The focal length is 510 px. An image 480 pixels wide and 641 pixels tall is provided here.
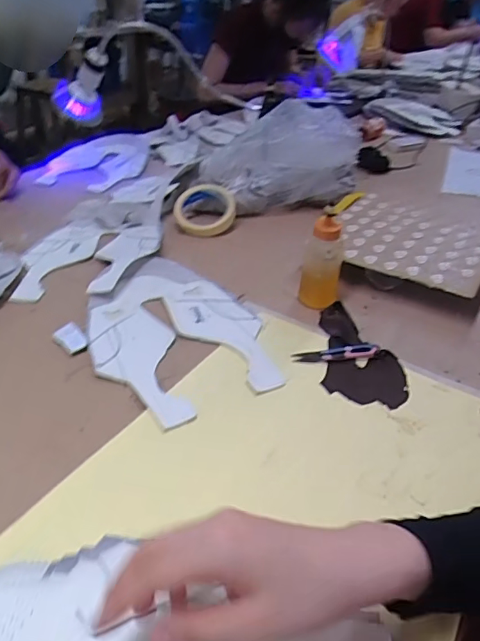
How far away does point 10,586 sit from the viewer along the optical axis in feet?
1.097

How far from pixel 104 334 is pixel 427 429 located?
0.364m

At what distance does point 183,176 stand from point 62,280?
327mm

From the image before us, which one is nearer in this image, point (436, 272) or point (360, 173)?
point (436, 272)

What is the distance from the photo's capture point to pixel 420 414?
20.20 inches

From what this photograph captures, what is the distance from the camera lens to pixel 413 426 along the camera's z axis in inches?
19.74

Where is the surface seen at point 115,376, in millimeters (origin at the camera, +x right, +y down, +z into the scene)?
(-132, 60, 536)

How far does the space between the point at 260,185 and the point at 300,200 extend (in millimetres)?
86

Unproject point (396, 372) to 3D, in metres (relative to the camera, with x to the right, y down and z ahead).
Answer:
(0.174, 0.058, 0.562)

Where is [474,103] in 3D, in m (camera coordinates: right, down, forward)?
(0.760, -0.704, 1.640)

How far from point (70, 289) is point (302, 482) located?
1.305 feet

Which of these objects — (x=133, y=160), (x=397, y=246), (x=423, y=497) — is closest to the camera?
(x=423, y=497)

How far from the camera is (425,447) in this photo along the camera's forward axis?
48.1cm

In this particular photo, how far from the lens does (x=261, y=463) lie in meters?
0.460

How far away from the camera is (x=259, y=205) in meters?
0.880

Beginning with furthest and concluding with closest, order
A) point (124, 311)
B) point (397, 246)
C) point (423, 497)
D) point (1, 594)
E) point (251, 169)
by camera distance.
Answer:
point (251, 169), point (397, 246), point (124, 311), point (423, 497), point (1, 594)

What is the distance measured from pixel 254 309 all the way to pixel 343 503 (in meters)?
0.283

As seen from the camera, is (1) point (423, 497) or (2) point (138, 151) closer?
(1) point (423, 497)

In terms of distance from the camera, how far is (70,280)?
2.243 feet

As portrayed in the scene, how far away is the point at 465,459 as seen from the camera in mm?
470

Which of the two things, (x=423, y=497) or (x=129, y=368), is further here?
(x=129, y=368)

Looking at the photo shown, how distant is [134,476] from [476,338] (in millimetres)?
442

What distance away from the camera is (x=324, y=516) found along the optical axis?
42.1 cm
